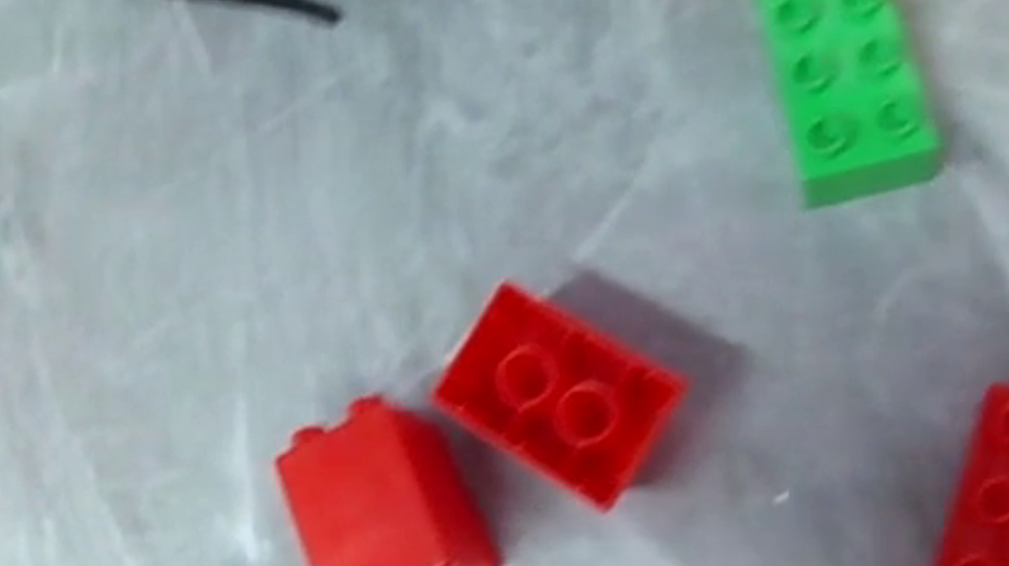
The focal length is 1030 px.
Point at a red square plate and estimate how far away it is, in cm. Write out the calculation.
Position in the image: (560, 390)
Opposite edges: (520, 459), (597, 330)
Apparent size = √((597 - 520)² + (459 - 330)²) = 150 px
True size ≈ 3.2 cm
Distance = focal length · true size / apparent size = 1030 · 3.2 / 150 = 22.0 cm
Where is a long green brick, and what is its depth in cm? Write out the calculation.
Position in the image: (843, 59)
Opposite edges: (775, 80), (913, 45)
Apparent size = √((913 - 775)² + (80 - 45)²) = 142 px
True size ≈ 3.3 cm
Distance = focal length · true size / apparent size = 1030 · 3.3 / 142 = 23.9 cm
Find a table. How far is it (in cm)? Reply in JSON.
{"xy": [303, 180], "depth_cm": 27.6}
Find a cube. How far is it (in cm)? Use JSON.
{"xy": [388, 509], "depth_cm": 20.0}
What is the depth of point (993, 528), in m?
0.180
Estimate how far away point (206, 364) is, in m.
0.260
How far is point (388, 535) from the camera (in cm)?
19.7
